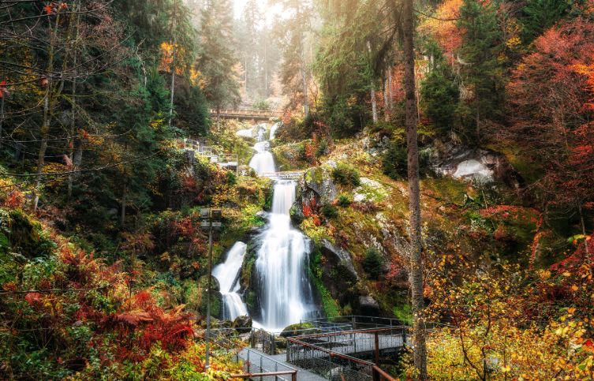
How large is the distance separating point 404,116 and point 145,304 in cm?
2024

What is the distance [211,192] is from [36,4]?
13.5 m

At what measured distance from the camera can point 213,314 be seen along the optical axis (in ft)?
50.7

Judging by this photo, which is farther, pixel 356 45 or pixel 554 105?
pixel 554 105

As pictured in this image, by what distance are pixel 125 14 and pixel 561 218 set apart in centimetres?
2821

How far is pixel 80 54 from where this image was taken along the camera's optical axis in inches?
590

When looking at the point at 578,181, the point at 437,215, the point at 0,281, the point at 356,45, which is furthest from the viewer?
the point at 437,215

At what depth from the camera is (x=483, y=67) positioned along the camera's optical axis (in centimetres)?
1909

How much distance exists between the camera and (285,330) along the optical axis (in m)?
14.0

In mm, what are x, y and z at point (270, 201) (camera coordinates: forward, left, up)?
(23781, 2082, -857)

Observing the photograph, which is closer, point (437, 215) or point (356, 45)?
point (356, 45)

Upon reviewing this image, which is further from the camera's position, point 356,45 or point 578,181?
point 578,181

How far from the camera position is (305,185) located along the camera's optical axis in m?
20.6

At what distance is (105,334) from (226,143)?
29.5 m

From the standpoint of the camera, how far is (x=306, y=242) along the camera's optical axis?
18.4m

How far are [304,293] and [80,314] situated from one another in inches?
484

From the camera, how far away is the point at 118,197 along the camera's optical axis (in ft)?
57.9

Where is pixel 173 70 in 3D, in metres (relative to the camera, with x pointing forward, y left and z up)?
(28.14, 11.31, 11.02)

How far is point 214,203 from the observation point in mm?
21734

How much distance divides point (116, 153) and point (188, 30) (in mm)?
18569

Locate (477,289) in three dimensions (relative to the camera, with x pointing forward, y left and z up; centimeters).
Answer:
(999, -589, -324)

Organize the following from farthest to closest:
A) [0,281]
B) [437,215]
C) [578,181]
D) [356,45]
[437,215]
[578,181]
[356,45]
[0,281]

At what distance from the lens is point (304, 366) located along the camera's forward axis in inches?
414
